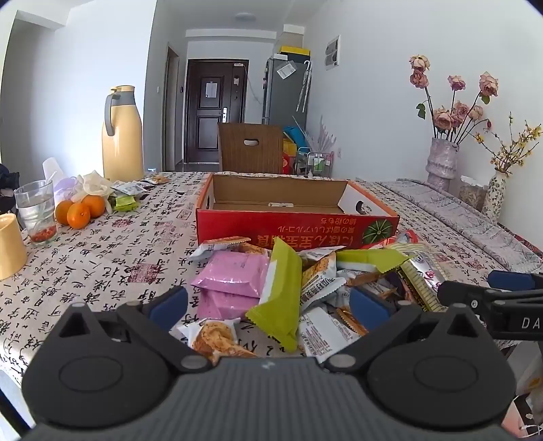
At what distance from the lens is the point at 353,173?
1.910 metres

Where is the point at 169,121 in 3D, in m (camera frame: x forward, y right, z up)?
(3.686, -1.634, 1.718)

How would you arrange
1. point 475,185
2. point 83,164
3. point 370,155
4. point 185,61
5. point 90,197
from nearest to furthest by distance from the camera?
point 90,197 < point 475,185 < point 370,155 < point 83,164 < point 185,61

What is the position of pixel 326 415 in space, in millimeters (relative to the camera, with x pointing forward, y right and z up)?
(40, 12, -38)

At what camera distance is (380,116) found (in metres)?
1.469

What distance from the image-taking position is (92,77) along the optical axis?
2.077 meters

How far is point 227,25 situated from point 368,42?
3.273 m

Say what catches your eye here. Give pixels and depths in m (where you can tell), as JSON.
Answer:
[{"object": "pink packets", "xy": [234, 274], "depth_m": 0.263}, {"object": "tilted green packet", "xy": [281, 295], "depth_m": 0.227}, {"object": "yellow thermos", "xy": [122, 136], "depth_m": 0.641}, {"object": "glass", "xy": [35, 210]}, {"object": "red cardboard box", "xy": [295, 227], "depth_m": 0.373}]

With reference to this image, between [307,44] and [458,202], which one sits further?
[307,44]

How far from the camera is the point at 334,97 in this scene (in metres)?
2.207

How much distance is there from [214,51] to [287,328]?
5230 millimetres

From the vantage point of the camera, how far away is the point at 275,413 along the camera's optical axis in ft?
0.136

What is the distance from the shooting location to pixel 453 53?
0.730 m

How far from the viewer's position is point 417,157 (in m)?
1.146

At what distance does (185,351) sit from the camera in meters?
0.062

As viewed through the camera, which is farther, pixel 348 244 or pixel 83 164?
pixel 83 164

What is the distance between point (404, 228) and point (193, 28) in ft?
16.282

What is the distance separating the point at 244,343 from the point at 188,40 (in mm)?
5269
